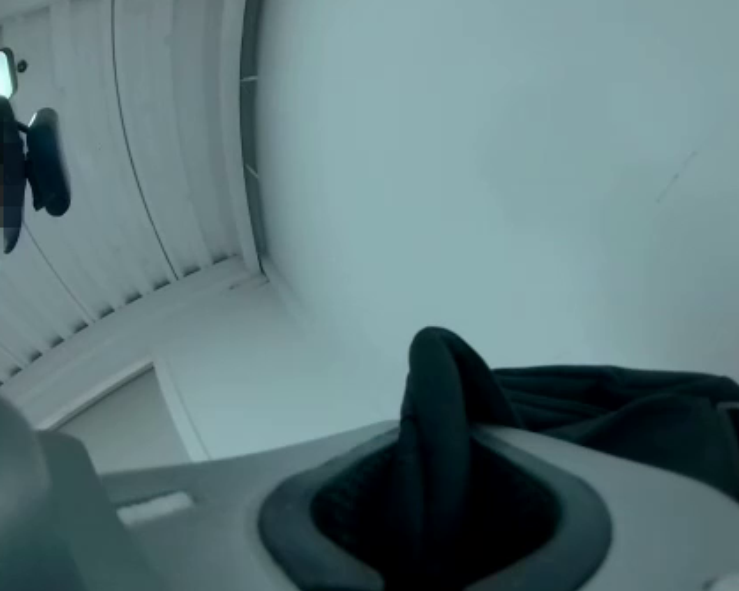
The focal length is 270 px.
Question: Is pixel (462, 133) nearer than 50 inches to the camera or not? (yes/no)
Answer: Yes

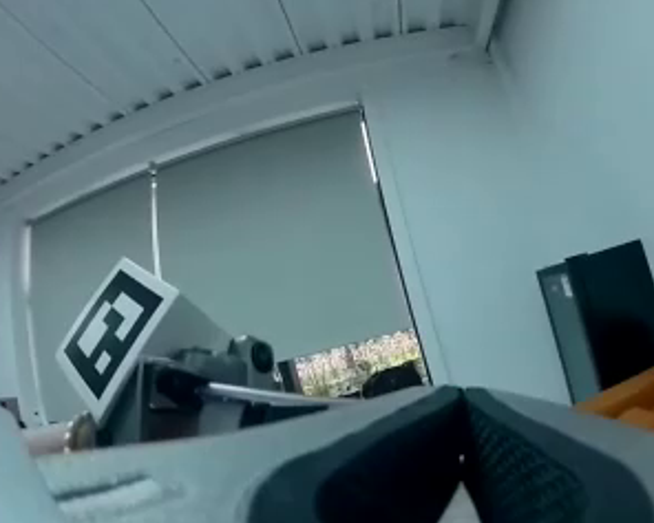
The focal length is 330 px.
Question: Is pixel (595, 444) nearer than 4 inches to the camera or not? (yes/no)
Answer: Yes

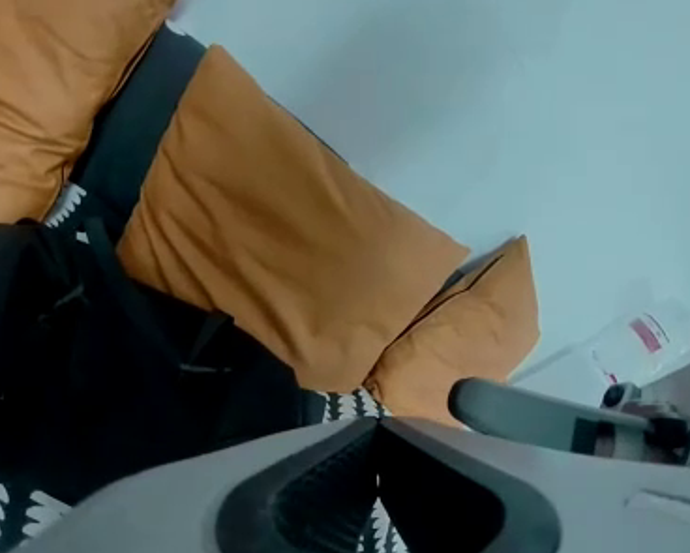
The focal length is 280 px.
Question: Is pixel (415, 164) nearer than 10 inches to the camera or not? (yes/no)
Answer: No

